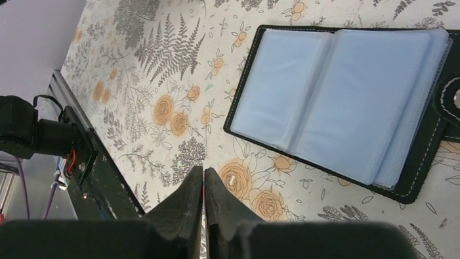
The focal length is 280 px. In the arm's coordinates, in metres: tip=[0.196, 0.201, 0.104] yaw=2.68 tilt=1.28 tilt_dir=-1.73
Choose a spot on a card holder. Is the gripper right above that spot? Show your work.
Card holder: at (342, 116)
Spot straight below the gripper: (295, 186)
Error right in the image ≈ 0.043 m
Error up in the image ≈ 0.043 m
Image right, in the arm's axes = (cos(yaw), sin(yaw)) = (cos(2.68), sin(2.68)) = (-0.895, 0.445)
Image up, in the arm's axes = (-sin(yaw), cos(yaw)) = (-0.445, -0.895)
Move = error right · image right + error up · image up = 0.043 · (-0.895, 0.445) + 0.043 · (-0.445, -0.895) = (-0.058, -0.019) m
Target = tip + move = (0.196, 0.201) + (-0.058, -0.019) = (0.138, 0.182) m
Length of the move = √((-0.058)² + (-0.019)²) = 0.061 m
Lined up (within 0.02 m)? 0.061 ≥ 0.02, so no
